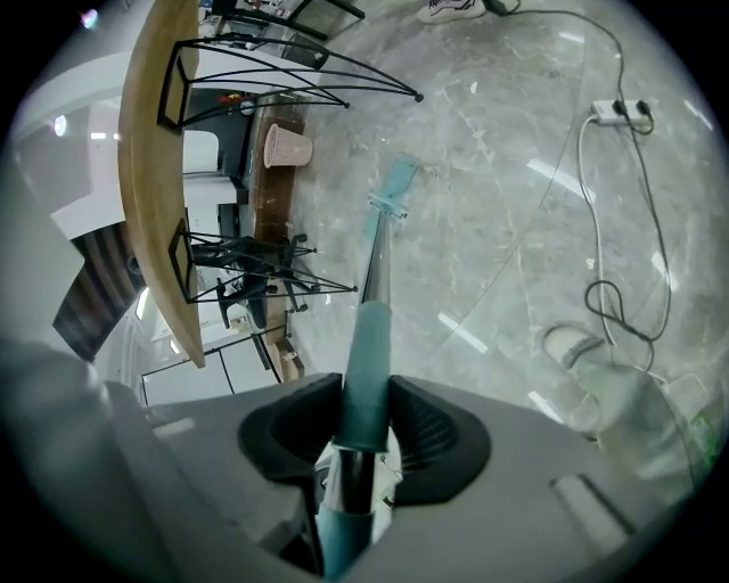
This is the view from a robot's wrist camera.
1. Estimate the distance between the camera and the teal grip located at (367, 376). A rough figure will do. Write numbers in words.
One hundred two millimetres.
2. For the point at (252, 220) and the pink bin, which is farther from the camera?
The point at (252, 220).
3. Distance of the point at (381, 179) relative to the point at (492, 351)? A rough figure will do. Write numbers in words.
Seven hundred fifty-eight millimetres.
